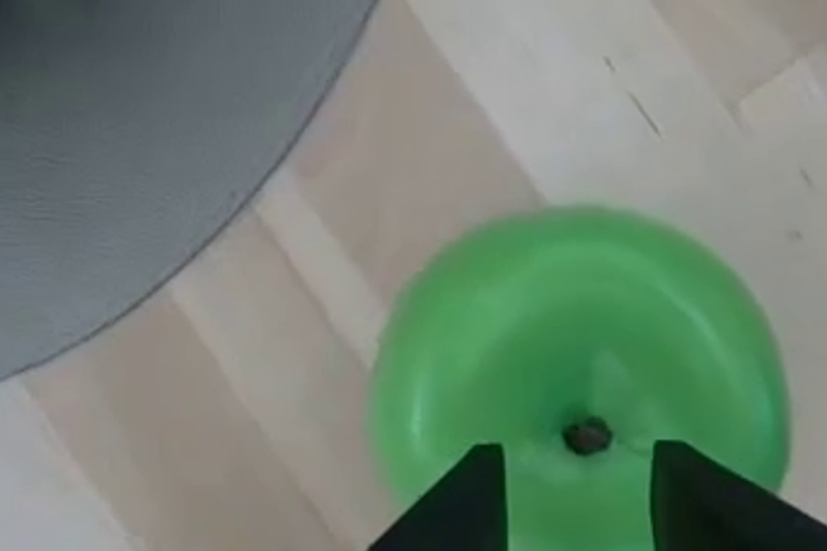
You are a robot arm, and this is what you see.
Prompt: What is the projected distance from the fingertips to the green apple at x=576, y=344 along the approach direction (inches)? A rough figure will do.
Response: 2 inches

